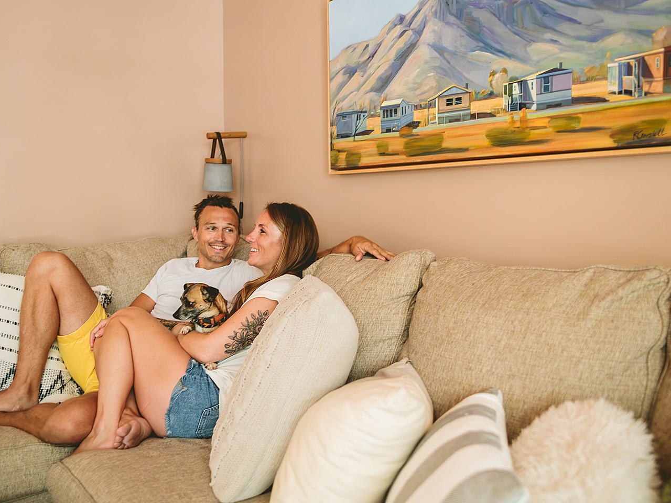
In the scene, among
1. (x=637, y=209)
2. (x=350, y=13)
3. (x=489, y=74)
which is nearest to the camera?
(x=637, y=209)

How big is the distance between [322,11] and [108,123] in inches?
52.0

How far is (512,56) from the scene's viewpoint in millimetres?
1649

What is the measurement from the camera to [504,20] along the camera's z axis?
5.46ft

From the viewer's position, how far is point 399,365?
130 centimetres

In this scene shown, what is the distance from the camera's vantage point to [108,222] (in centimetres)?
272

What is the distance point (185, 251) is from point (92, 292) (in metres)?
0.59

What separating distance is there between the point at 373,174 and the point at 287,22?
3.47ft

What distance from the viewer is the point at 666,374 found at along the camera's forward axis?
3.31ft

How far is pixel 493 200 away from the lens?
5.82 ft

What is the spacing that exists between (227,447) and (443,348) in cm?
57

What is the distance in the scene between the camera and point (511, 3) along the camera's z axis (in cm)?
164

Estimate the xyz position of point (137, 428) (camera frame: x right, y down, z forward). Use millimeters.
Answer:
(-617, 550, 1504)

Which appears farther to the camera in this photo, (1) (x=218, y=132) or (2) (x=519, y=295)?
(1) (x=218, y=132)

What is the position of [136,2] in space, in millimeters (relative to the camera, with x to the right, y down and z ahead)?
(-1144, -1430, 2784)

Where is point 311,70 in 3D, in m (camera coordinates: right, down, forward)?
(-0.12, -0.92, 2.49)

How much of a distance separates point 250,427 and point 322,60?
1870mm

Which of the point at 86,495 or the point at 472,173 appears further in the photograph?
the point at 472,173

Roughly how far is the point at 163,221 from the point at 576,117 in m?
2.30

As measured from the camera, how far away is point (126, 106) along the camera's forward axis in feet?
9.04

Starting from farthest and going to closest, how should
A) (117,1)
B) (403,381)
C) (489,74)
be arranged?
(117,1)
(489,74)
(403,381)

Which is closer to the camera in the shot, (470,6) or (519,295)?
(519,295)

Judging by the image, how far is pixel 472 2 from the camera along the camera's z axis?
68.7 inches
